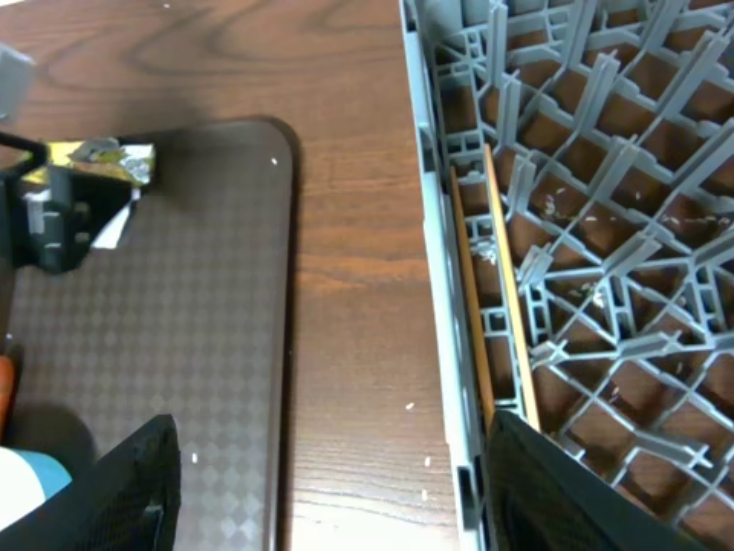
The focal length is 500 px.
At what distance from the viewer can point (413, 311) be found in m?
0.373

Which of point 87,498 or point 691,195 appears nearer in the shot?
point 87,498

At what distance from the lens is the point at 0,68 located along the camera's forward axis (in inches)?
10.53

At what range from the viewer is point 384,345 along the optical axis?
1.221ft

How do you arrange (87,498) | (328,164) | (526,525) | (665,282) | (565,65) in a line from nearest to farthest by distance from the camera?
(87,498) < (526,525) < (665,282) < (565,65) < (328,164)

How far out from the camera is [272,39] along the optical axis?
45.1cm

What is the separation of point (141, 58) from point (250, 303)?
0.286 m

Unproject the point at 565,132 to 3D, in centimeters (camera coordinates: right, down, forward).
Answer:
(14.4, -10.4, 36.9)

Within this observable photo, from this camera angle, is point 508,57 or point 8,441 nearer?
point 508,57

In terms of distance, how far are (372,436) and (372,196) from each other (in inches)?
7.23

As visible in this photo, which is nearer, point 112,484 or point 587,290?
point 112,484

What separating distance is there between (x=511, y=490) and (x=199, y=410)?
1.144 feet

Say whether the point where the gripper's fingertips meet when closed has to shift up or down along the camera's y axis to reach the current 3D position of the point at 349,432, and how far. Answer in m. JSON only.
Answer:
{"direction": "down", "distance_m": 0.081}

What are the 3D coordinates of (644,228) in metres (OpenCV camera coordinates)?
(0.182, -0.031, 0.337)

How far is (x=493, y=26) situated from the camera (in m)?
0.321

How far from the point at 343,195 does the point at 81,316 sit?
0.261 meters

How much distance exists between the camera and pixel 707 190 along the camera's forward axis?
13.31 inches

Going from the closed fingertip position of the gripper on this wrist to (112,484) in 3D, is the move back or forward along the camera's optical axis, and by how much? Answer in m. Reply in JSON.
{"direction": "back", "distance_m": 0.026}

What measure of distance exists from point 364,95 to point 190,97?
0.560 ft

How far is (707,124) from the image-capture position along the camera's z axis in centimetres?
33.3

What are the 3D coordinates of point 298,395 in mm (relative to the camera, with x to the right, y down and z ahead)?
(-53, 92, 378)

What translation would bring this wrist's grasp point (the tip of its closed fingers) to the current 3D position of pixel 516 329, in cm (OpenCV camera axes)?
(10.3, 0.1, 23.7)

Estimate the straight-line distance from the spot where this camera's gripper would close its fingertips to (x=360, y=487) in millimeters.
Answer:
285

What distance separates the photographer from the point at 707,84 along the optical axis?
0.350m

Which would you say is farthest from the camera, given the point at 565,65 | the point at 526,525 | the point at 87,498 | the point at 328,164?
the point at 328,164

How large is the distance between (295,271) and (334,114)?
0.139 m

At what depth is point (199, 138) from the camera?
17.49 inches
